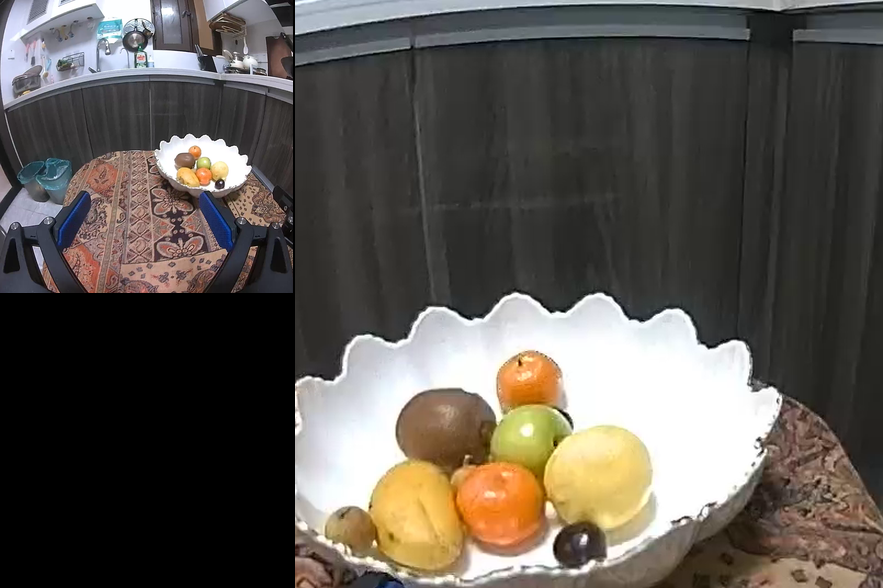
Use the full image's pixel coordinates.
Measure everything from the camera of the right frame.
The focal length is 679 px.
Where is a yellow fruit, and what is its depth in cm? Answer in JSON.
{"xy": [600, 477], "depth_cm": 33.4}
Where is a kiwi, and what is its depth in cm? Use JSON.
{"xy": [443, 424], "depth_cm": 37.3}
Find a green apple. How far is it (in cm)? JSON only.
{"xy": [529, 436], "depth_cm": 36.9}
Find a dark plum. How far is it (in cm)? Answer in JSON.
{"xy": [579, 542], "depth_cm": 32.2}
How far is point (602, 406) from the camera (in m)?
0.461
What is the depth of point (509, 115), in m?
0.730
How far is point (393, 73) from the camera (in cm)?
67.6
